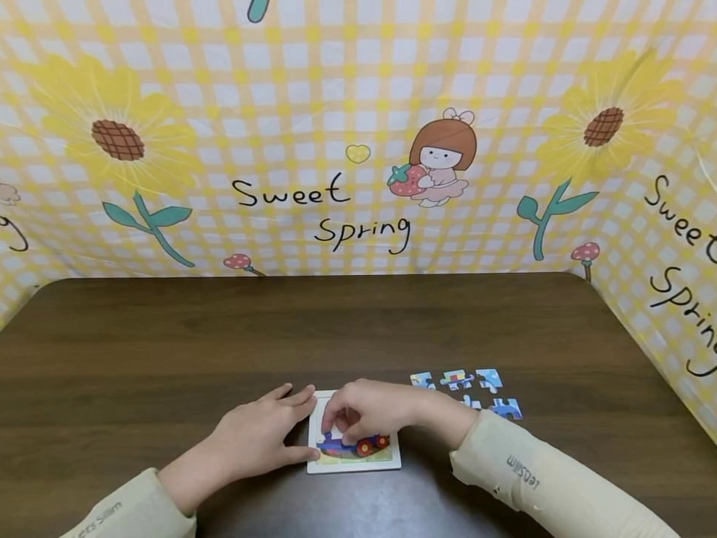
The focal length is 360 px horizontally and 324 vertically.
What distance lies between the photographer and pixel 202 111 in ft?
1.361

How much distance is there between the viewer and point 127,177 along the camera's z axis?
0.486 metres

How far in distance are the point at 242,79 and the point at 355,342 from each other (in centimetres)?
40.5

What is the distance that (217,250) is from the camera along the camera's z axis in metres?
0.613

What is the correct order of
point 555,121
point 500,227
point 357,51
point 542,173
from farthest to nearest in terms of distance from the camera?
point 500,227, point 542,173, point 555,121, point 357,51

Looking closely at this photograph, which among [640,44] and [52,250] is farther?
[52,250]

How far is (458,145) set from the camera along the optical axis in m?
0.491

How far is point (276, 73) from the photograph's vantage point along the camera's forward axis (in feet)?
1.291

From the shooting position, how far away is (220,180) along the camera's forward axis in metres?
0.489

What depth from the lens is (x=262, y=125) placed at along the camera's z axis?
1.432 feet

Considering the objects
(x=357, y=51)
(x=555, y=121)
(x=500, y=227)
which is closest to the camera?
(x=357, y=51)

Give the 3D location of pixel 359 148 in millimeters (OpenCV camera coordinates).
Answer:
(2, -175, 475)

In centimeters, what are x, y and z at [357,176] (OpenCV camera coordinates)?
(-0.1, -14.4, 50.7)

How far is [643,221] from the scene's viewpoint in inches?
21.61

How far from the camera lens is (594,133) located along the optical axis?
0.501 m

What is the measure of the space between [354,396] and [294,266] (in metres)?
0.329

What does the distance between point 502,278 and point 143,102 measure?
0.616 metres

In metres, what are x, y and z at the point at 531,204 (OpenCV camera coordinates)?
(0.275, -0.114, 0.579)

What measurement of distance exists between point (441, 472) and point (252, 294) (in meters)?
0.426

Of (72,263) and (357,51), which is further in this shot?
(72,263)

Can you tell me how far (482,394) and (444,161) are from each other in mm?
362

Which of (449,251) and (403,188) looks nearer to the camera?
(403,188)

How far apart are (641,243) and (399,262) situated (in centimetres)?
37.3
